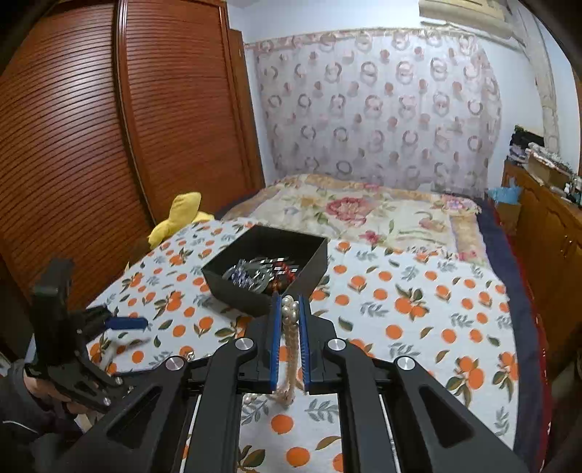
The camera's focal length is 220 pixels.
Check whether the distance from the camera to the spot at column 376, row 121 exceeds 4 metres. no
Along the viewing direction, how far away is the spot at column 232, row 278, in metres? about 0.313 metres
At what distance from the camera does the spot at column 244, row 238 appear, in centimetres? about 35.0 centimetres
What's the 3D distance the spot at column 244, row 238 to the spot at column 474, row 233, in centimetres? about 104.2 centimetres
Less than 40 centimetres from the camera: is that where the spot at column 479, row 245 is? no
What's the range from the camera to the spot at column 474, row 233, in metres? about 0.790 metres
